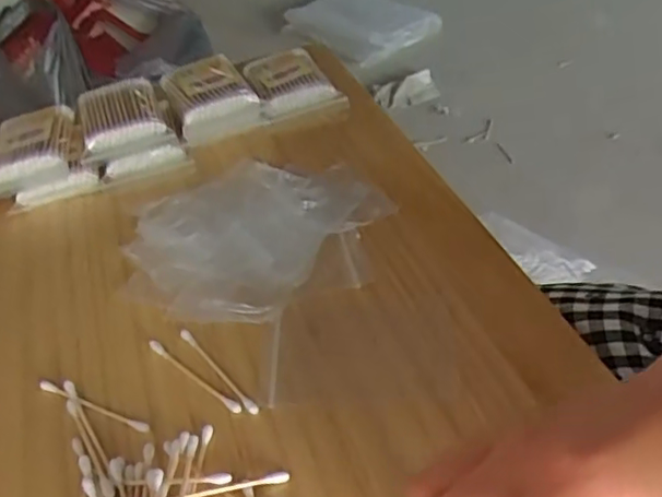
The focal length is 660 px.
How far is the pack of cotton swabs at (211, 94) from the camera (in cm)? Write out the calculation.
Opposite edges: (181, 129), (259, 99)
Physical size ~ 6.7 cm
Size in the image = sqrt((259 - 181)**2 + (129 - 99)**2) = 84 px
Depth = focal length * physical size / size in the image = 660 * 6.7 / 84 = 52.6 cm
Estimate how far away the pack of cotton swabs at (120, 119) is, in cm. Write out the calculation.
Opposite edges: (84, 157), (173, 129)
Physical size ~ 7.2 cm
Size in the image = sqrt((173 - 84)**2 + (157 - 129)**2) = 93 px
Depth = focal length * physical size / size in the image = 660 * 7.2 / 93 = 51.1 cm
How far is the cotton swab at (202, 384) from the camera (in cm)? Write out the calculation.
Opposite edges: (149, 340), (241, 412)
Physical size ~ 6.1 cm
Size in the image = sqrt((241 - 149)**2 + (412 - 340)**2) = 117 px
Depth = focal length * physical size / size in the image = 660 * 6.1 / 117 = 34.4 cm
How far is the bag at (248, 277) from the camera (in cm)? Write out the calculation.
Opposite edges: (394, 205), (266, 378)
Physical size ~ 12.9 cm
Size in the image = sqrt((394 - 266)**2 + (378 - 205)**2) = 215 px
Depth = focal length * physical size / size in the image = 660 * 12.9 / 215 = 39.6 cm
